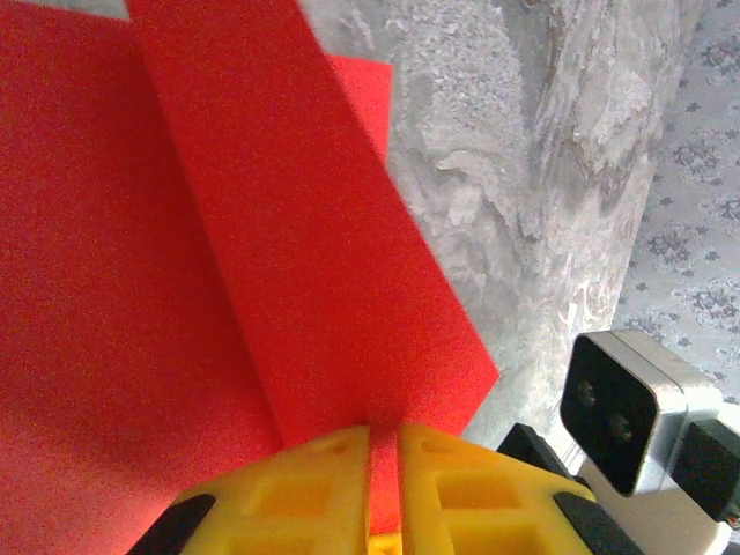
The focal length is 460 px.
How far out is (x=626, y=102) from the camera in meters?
0.319

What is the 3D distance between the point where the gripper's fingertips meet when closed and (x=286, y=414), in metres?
0.022

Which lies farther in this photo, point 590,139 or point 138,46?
point 590,139

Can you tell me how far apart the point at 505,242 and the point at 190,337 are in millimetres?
159

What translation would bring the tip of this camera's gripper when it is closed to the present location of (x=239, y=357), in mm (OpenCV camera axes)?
(-29, -18, 1)

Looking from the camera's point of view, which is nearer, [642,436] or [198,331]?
[198,331]

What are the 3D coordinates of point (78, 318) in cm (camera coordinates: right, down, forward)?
(-4.6, 0.6, 6.9)

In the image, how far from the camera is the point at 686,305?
0.585m

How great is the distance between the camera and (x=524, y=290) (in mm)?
248

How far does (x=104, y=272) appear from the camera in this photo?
7.0 cm

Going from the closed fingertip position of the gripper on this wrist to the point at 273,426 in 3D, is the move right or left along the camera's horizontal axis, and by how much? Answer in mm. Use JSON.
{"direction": "left", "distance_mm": 25}

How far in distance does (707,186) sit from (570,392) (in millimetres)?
534

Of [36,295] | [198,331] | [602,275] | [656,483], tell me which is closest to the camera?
[36,295]

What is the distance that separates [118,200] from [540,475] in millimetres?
76

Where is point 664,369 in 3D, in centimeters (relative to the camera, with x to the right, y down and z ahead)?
(8.9, 2.8, 13.8)

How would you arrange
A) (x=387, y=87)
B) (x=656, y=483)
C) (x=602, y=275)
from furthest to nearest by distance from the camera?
(x=602, y=275) → (x=656, y=483) → (x=387, y=87)

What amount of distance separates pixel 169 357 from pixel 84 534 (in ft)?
0.110

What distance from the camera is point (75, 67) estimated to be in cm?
6.1

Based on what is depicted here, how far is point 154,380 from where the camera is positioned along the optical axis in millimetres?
81

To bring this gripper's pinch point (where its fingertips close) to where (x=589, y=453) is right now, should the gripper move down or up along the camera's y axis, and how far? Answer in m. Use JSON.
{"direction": "down", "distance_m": 0.027}

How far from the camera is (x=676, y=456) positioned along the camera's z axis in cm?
13.4

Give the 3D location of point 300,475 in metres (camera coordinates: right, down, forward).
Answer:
(-0.012, 0.031, 0.071)

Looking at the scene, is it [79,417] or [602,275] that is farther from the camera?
[602,275]

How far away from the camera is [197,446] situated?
92 millimetres

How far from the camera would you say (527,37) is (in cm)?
17.2

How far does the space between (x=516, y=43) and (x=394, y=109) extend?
7.6cm

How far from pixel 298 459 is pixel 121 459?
0.033m
